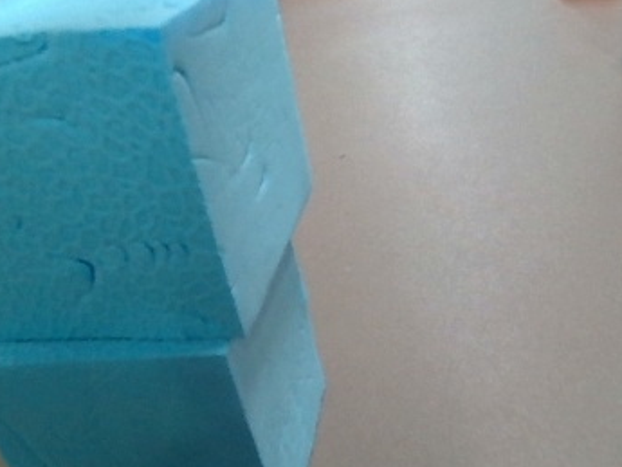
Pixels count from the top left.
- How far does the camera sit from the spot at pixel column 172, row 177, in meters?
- 0.120 m
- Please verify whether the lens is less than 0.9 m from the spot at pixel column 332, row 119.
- yes
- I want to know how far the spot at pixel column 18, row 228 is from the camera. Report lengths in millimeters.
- 131 mm
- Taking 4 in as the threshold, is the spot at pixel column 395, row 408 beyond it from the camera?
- yes
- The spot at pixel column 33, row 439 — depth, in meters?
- 0.153 m
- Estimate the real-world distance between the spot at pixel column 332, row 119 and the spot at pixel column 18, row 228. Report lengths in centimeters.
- 28.1 cm
